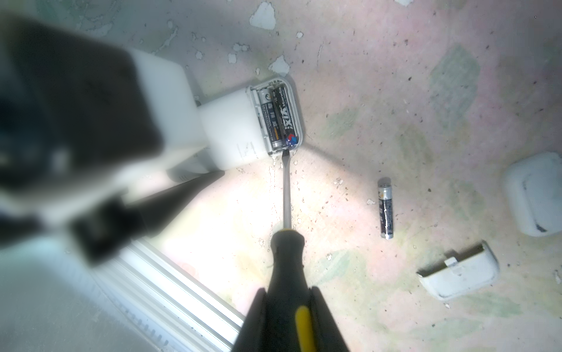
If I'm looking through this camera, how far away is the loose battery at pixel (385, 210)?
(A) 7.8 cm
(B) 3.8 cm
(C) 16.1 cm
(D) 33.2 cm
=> (C) 16.1 cm
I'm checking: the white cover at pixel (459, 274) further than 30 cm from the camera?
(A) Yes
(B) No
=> (B) No
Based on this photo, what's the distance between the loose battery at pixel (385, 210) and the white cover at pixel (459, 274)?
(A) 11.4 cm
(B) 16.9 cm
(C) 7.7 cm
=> (C) 7.7 cm
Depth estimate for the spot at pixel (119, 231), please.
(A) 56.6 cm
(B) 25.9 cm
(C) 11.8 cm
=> (C) 11.8 cm
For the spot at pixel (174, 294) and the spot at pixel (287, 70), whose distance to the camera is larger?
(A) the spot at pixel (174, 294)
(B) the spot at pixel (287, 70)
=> (A) the spot at pixel (174, 294)
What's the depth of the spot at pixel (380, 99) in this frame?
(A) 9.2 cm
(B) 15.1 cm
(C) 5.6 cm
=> (B) 15.1 cm
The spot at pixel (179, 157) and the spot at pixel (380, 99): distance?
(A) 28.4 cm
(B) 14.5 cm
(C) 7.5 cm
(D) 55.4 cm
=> (B) 14.5 cm
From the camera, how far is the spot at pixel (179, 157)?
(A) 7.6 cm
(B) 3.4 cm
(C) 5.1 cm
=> (A) 7.6 cm
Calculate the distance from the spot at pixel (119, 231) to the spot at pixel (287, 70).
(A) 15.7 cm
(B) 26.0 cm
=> (A) 15.7 cm
